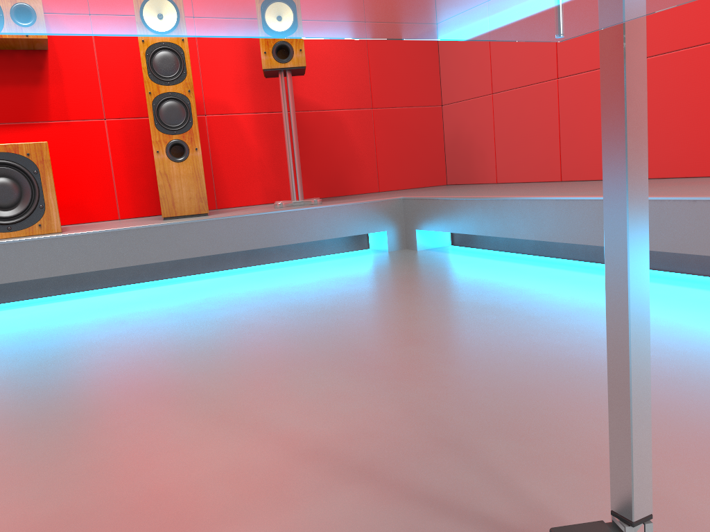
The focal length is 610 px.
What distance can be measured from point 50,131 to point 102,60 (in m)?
0.43

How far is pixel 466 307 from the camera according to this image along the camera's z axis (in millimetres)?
1681

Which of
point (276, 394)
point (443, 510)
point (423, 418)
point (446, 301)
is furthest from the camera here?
point (446, 301)

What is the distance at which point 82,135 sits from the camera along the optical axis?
9.87 feet

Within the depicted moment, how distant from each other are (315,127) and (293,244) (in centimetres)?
93

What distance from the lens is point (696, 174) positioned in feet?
7.96

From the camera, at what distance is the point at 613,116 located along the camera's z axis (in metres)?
0.49

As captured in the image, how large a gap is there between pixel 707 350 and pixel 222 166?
105 inches

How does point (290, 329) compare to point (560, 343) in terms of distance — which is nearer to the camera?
point (560, 343)

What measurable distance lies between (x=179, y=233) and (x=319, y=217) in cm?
62

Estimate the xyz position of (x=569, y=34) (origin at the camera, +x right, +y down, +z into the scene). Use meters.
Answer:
(0.15, -0.16, 0.43)

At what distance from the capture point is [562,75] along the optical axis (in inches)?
117

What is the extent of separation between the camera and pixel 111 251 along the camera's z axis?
7.81 feet

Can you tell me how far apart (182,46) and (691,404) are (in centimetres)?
243

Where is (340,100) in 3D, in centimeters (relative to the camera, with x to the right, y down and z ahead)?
(-9, -97, 358)

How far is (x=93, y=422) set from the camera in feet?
3.53

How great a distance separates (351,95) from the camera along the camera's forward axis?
361 cm

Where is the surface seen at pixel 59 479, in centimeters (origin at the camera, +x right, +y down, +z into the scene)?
(-42, 30, 87)

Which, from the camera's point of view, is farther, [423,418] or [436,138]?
[436,138]

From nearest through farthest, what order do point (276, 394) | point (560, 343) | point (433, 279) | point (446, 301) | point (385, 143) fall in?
point (276, 394)
point (560, 343)
point (446, 301)
point (433, 279)
point (385, 143)

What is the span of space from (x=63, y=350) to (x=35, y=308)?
756 mm

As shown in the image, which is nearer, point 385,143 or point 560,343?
point 560,343

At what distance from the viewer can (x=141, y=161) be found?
3.14 m
